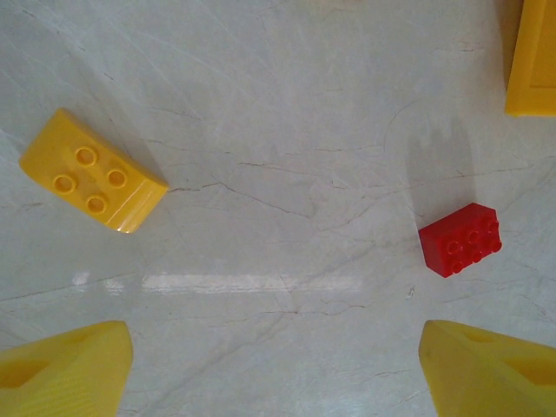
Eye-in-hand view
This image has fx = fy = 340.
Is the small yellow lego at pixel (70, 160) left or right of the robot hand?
left
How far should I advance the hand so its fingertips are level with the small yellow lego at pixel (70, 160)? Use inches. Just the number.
3.2
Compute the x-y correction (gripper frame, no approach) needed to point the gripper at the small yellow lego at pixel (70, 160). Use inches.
left by 3.6 and up by 1.0
